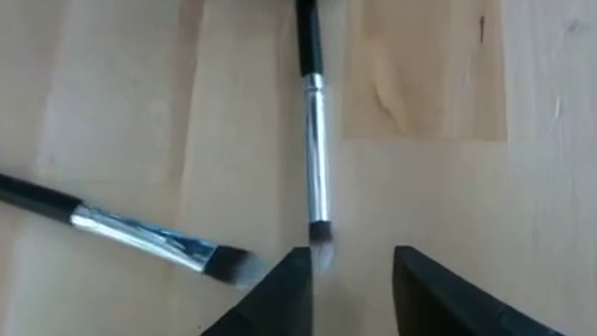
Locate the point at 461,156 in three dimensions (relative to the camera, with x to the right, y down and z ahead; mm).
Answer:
(42, -3, 122)

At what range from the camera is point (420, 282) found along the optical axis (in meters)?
0.08

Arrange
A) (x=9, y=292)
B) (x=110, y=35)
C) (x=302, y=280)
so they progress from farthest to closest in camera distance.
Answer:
(x=110, y=35) → (x=9, y=292) → (x=302, y=280)

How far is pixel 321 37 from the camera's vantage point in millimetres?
139

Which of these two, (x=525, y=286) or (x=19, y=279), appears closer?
(x=525, y=286)

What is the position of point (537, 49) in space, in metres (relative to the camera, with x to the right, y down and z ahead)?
(0.064, -0.032, 0.127)

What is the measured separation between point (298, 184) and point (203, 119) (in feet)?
0.11

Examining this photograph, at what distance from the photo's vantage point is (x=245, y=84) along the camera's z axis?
0.14m

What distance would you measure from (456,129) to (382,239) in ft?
0.12

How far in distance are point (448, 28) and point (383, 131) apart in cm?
3.5

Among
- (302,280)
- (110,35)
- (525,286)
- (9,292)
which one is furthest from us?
(110,35)

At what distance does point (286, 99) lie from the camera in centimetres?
13.5

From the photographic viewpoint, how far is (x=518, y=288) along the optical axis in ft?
0.36

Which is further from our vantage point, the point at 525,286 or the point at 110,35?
the point at 110,35

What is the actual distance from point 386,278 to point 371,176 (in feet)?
0.09

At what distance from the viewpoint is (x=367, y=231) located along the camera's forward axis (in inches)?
4.74

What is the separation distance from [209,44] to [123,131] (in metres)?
0.04

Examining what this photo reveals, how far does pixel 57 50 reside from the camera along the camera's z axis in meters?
0.15

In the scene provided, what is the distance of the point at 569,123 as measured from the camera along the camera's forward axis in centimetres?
12.0

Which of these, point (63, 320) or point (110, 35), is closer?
point (63, 320)

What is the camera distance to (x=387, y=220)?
0.12m

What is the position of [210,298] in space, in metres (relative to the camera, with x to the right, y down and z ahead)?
(-0.022, 0.033, 0.122)

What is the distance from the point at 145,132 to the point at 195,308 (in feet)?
0.17
